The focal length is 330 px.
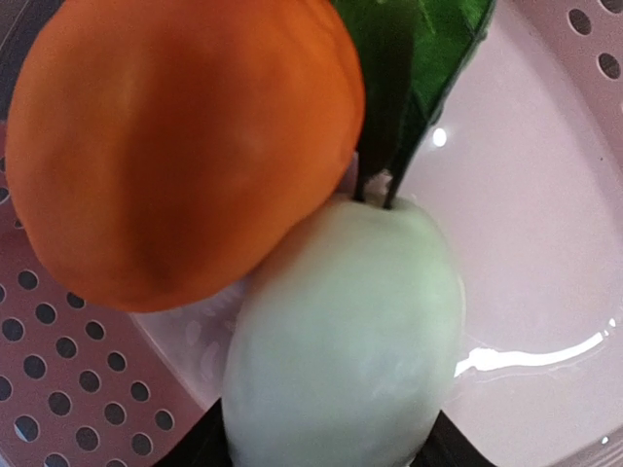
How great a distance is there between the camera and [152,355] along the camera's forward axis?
0.397ft

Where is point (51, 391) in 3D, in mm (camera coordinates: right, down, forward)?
(-89, 49, 75)

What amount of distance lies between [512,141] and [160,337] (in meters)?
0.151

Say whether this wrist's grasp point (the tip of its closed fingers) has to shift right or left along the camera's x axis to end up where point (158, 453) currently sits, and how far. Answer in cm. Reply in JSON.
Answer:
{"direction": "left", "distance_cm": 6.1}

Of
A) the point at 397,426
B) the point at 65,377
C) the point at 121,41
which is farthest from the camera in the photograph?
the point at 65,377

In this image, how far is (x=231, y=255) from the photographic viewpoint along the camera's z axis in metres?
0.052

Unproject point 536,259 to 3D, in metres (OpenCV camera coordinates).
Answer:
(0.072, 0.005, 0.092)

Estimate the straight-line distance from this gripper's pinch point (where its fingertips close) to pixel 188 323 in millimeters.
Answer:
63

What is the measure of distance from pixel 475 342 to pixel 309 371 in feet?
0.229

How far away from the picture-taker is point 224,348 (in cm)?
11.9

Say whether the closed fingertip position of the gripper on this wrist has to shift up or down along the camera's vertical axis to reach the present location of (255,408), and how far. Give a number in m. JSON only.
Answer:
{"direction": "up", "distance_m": 0.018}

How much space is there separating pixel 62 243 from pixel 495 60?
12.2 cm

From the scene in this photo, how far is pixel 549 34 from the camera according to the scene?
0.072 metres

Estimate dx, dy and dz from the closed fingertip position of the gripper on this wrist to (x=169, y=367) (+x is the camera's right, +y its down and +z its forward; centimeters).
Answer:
(-6.6, 0.0, 3.2)

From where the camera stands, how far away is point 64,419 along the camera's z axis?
74 mm

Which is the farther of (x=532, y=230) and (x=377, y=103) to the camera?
(x=532, y=230)

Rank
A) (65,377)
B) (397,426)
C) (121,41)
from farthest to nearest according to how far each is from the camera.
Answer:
(65,377) → (397,426) → (121,41)

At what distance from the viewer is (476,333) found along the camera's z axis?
10.1 centimetres

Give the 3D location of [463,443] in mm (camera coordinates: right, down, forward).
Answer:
(34, 47, 62)

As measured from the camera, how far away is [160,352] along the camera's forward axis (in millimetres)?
125

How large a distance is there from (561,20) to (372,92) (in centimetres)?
6.9

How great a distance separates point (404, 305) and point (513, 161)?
0.210 feet

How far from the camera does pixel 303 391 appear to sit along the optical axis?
60 millimetres

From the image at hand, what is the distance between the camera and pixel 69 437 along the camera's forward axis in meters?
0.071

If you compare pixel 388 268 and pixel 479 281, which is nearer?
pixel 388 268

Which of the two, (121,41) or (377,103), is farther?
(377,103)
